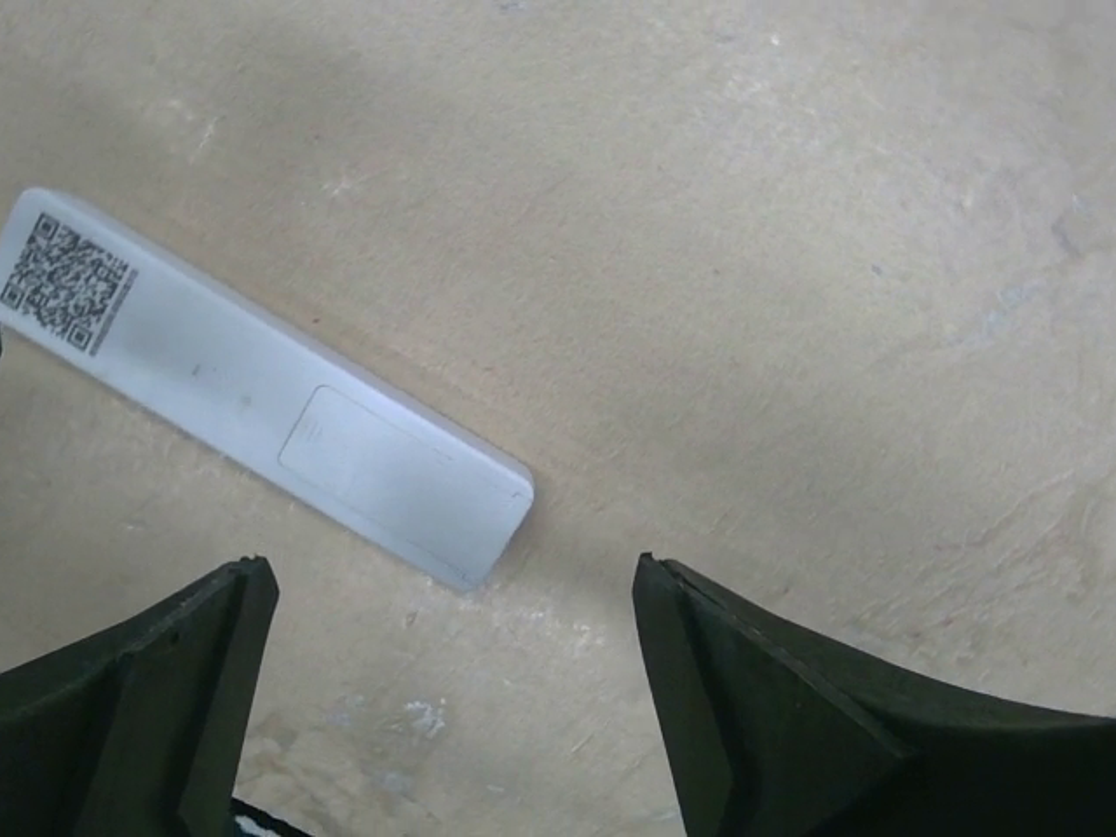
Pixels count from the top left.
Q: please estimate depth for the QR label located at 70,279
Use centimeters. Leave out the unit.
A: 18.6
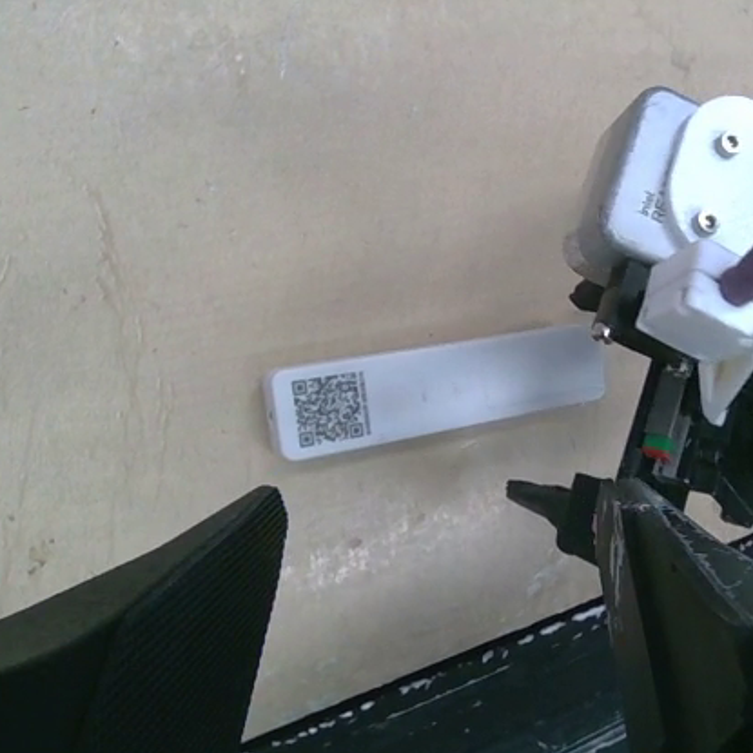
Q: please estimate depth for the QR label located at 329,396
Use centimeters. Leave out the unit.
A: 29.6
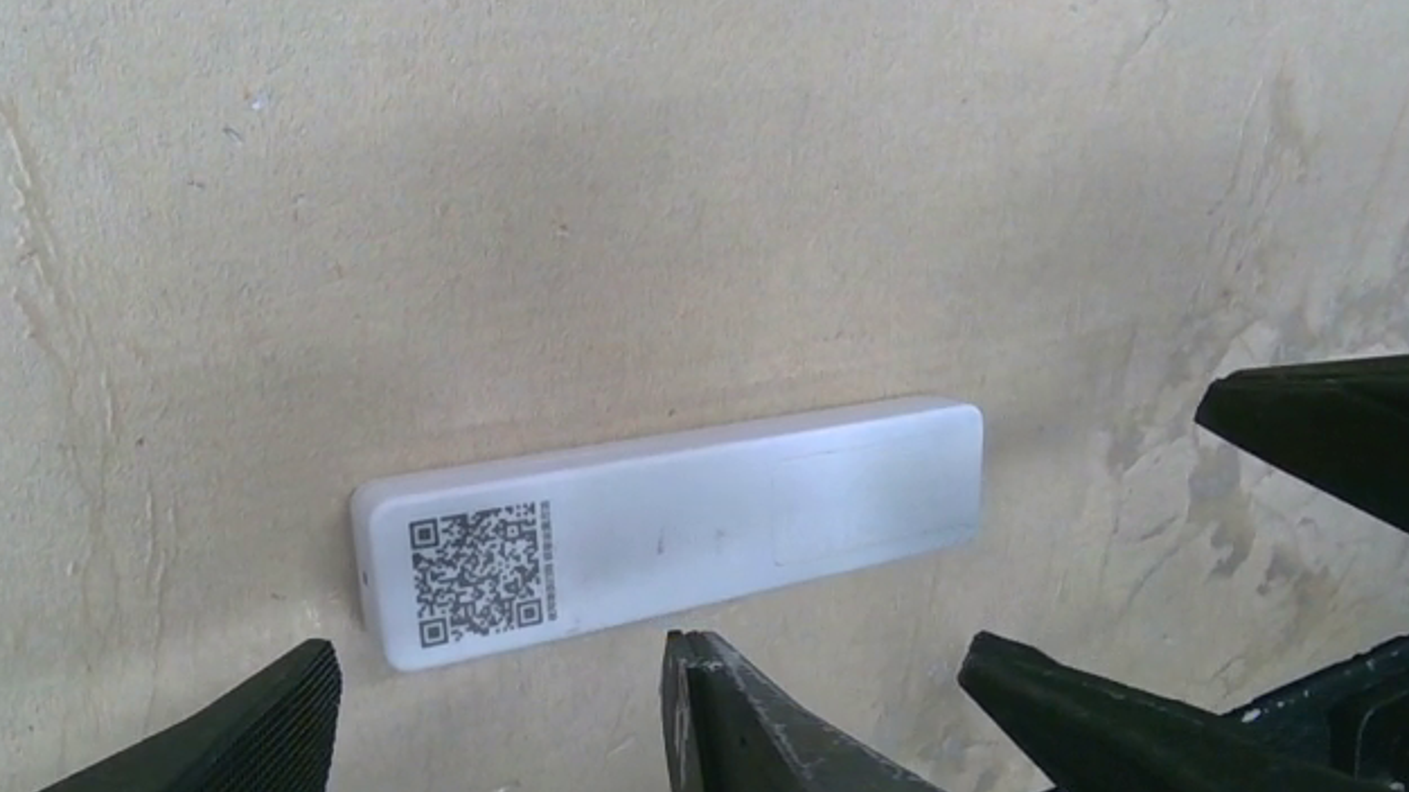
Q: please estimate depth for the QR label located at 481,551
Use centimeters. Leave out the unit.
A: 18.6
